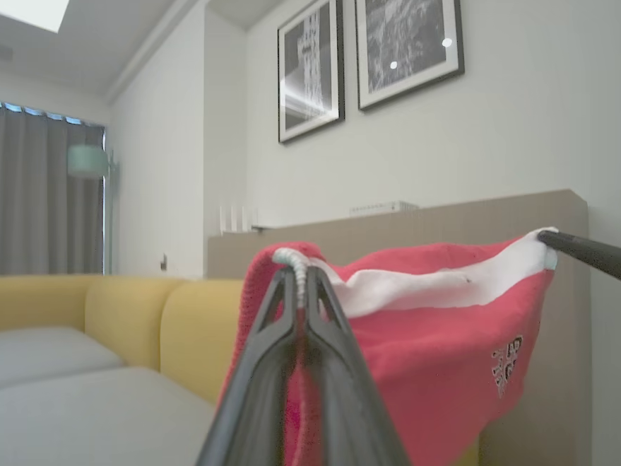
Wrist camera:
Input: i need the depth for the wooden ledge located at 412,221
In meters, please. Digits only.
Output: 0.98
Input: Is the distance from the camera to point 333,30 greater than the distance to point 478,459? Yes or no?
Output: yes
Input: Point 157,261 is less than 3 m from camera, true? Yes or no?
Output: yes
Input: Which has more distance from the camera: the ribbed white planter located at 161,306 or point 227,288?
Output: ribbed white planter not found
